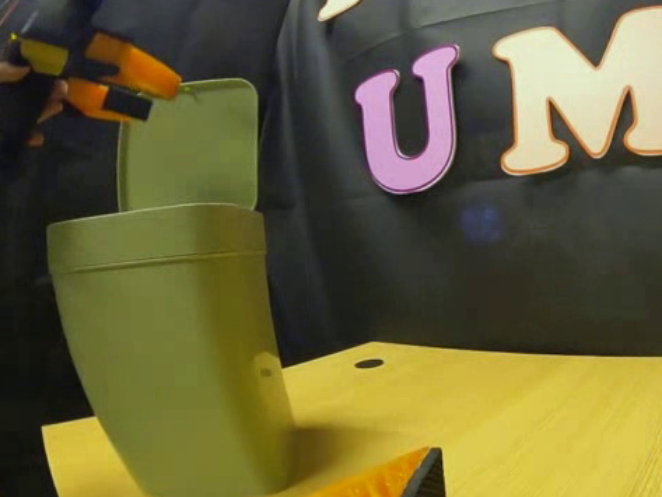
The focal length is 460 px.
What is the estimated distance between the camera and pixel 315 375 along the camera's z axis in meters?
0.816

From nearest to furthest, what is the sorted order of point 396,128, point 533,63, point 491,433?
1. point 491,433
2. point 533,63
3. point 396,128

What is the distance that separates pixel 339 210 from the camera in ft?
3.608

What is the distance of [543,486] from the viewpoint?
0.964 ft

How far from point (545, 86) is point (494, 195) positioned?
0.795 feet

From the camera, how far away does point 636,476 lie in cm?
25.7

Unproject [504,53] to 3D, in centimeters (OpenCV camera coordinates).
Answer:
(28.6, -42.0, 71.5)

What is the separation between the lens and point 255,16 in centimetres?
122.6

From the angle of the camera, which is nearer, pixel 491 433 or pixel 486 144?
pixel 491 433

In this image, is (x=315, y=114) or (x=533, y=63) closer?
(x=533, y=63)

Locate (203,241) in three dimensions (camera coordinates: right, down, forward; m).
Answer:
(-0.113, -0.007, 0.371)

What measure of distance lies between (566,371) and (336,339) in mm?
689

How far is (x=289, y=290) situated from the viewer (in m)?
1.307

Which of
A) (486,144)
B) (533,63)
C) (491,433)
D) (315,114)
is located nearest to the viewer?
(491,433)

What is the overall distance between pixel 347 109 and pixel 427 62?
273 millimetres

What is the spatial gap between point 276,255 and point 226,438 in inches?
38.06

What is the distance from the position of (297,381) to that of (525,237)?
20.18 inches

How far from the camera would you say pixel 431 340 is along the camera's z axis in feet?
2.998

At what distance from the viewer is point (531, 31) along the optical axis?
669mm

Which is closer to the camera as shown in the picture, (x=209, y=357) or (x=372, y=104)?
(x=209, y=357)

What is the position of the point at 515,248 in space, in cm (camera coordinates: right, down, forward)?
(32.2, 0.0, 72.4)

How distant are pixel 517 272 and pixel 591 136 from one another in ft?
0.987

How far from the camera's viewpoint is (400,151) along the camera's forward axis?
928 millimetres
